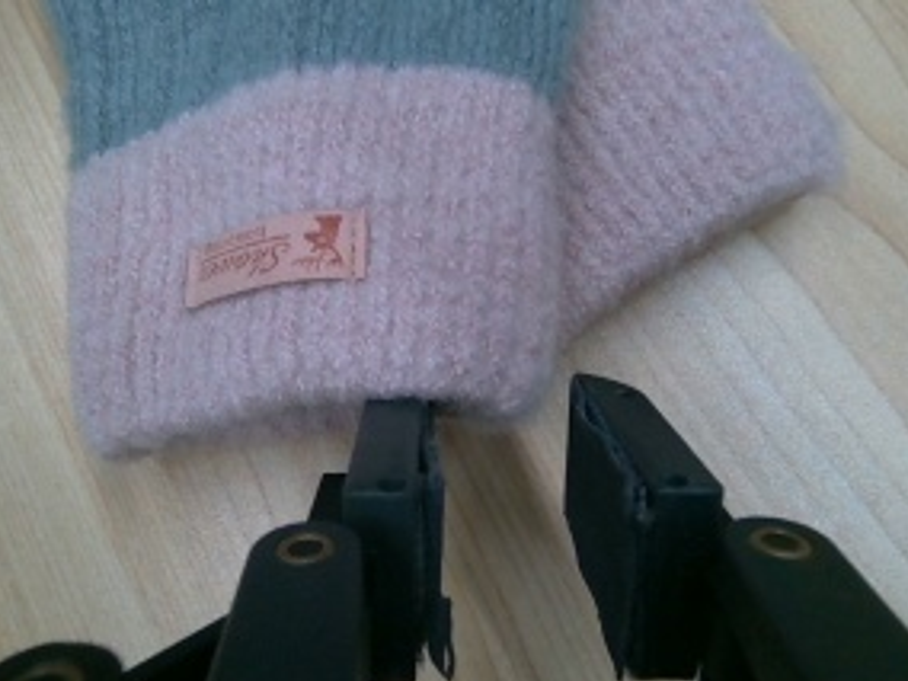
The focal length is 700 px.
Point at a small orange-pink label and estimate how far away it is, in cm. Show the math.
Position in the image: (302, 247)
Opposite edges: (190, 270), (366, 238)
Apparent span = √((366 - 190)² + (270 - 238)²) = 179 px
True span ≈ 3.0 cm
Depth = focal length × true span / apparent span = 700 × 3.0 / 179 = 11.7 cm
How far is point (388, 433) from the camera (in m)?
0.08
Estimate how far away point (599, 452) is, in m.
0.08
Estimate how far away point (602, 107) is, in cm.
11.5
